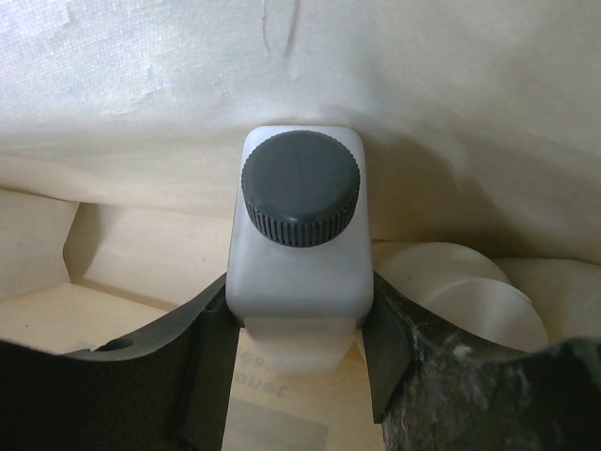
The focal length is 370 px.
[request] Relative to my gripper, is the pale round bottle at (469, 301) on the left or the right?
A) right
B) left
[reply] A
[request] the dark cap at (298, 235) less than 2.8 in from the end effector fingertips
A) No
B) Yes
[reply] B
